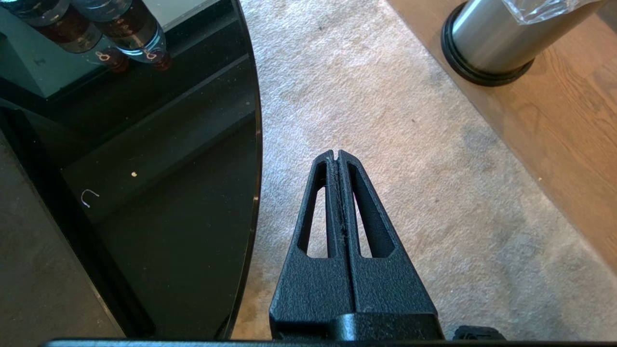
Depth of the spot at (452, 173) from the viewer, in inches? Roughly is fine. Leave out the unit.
28
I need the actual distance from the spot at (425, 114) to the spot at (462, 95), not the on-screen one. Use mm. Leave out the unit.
107
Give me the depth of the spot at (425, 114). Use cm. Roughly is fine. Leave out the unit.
74
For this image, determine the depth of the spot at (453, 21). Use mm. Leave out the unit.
759
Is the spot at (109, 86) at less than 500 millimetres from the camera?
yes
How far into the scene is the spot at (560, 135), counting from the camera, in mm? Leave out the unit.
743
